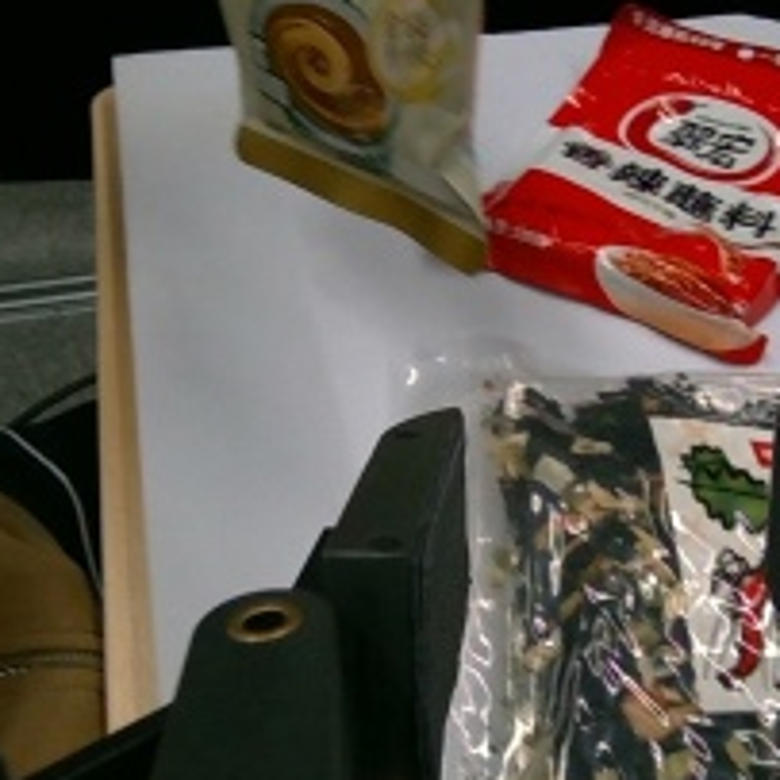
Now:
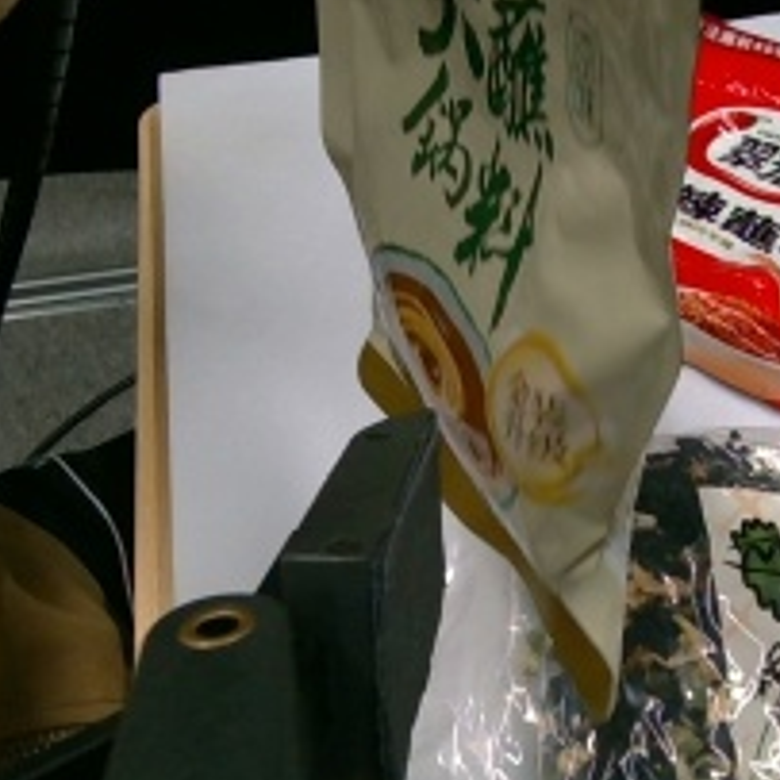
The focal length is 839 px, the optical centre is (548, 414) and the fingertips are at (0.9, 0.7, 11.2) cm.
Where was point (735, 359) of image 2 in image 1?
[680, 312]
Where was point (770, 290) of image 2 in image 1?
[711, 253]
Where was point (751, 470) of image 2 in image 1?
[698, 405]
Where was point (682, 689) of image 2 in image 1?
[639, 590]
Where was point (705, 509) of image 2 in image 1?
[656, 435]
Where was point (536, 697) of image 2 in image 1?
[503, 606]
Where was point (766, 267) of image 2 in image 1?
[706, 233]
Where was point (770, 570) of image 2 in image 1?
[717, 487]
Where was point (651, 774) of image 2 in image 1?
[613, 663]
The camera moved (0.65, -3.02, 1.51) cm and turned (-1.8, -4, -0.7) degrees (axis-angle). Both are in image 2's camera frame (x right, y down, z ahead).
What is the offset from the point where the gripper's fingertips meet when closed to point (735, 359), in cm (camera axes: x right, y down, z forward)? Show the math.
In image 1: (680, 312)
Lens distortion: small
Without the rotation = (680, 312) rotated by (1.8, 4, 0.7) degrees = (743, 286)
Shift in y = 286 - 359 = -73 px
Pixels from centre = 286 - 414 = -128 px
Depth = (focal length · move down - pixels from centre · move ahead) / shift = (839 · (-3.02) - (-128) · 1.51) / (-73) = (-2533.78 - (-193.28)) / (-73) = -2340.5 / (-73) = 32.1 cm
Right of the camera = (x - centre x) · depth / focal length = (735 - 548) · 32.1 / 839 = 7.2 cm
Down from the camera = (y - centre y) · depth / focal length = (359 - 414) · 32.1 / 839 = -2.1 cm
From the fingertips = (right, down, depth) - fingertips = (7.2, -2.1, 32.1) - (0.9, 0.7, 11.2) = (6.3, -2.8, 20.9) cm
Between the fingers? no
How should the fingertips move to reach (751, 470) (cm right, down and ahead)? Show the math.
In image 1: (698, 405)
Lens distortion: small
Without the rotation = (698, 405) rotated by (1.8, 4, 0.7) degrees = (760, 381)
Shift in y = 381 - 470 = -89 px
Pixels from centre = 381 - 414 = -33 px
Depth = (focal length · move down - pixels from centre · move ahead) / shift = (839 · (-3.02) - (-33) · 1.51) / (-89) = (-2533.78 - (-49.83)) / (-89) = -2483.95 / (-89) = 27.9 cm
Right of the camera = (x - centre x) · depth / focal length = (751 - 548) · 27.9 / 839 = 6.8 cm
Down from the camera = (y - centre y) · depth / focal length = (470 - 414) · 27.9 / 839 = 1.9 cm
From the fingertips = (right, down, depth) - fingertips = (6.8, 1.9, 27.9) - (0.9, 0.7, 11.2) = (5.9, 1.2, 16.7) cm
Between the fingers? no
